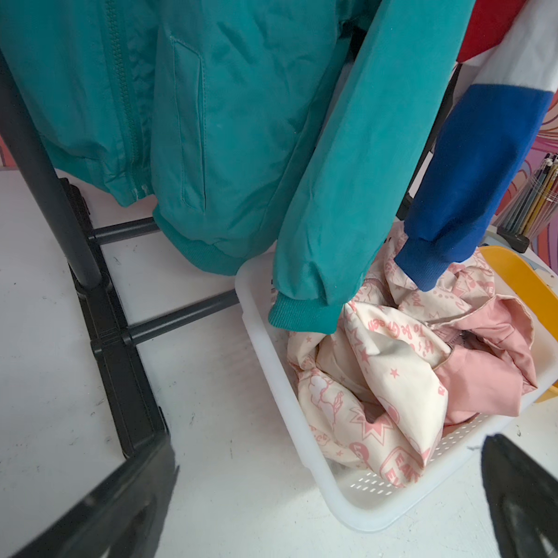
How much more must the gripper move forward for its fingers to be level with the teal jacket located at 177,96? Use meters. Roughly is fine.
0.18 meters
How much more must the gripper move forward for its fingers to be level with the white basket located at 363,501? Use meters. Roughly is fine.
0.08 meters
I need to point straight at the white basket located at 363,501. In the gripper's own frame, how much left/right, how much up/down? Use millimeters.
Right: 31 millimeters, then down: 165 millimeters
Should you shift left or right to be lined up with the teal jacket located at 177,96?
Left
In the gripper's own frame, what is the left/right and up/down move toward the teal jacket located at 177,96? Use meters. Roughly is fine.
Left: 0.10 meters, then up: 0.09 meters
